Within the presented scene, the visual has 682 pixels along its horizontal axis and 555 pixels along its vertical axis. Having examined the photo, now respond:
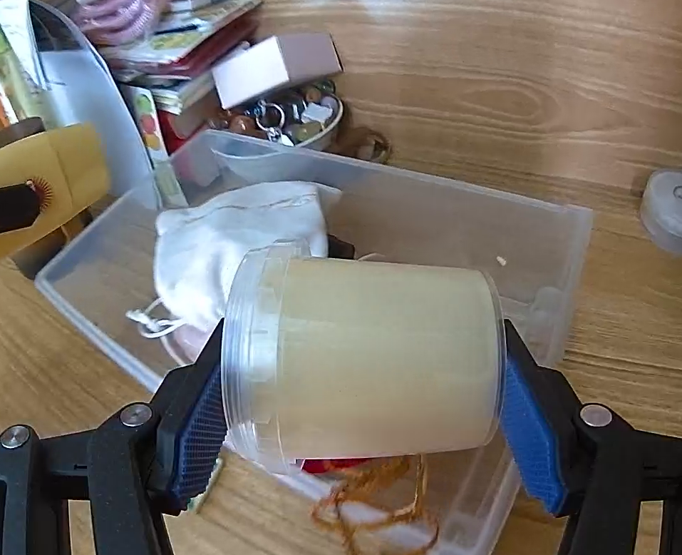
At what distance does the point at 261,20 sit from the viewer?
325 mm

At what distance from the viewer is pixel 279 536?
0.597 feet

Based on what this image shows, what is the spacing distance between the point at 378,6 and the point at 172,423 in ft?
1.008

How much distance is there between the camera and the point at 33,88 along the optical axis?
12.65 inches

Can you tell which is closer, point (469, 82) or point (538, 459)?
point (538, 459)

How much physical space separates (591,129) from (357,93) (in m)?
0.190

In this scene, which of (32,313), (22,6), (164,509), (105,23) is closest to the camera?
(164,509)

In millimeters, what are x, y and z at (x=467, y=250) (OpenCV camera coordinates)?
(70, -14, 237)

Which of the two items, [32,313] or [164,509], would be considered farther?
[32,313]

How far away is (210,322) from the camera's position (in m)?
0.186

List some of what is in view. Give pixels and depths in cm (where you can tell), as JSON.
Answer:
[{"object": "cream-filled clear jar", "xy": [369, 359]}, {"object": "small round tin", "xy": [675, 207], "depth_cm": 23.6}, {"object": "white drawstring pouch", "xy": [233, 237], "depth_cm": 18.8}]

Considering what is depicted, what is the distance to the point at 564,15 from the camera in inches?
8.75

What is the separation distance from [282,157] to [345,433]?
200 millimetres

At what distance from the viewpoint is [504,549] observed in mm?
161

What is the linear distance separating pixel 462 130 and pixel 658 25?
175mm

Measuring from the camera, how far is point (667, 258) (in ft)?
0.798

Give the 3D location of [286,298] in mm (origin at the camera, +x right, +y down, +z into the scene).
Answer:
(-13, 5, 103)

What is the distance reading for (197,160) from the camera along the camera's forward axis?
0.958ft
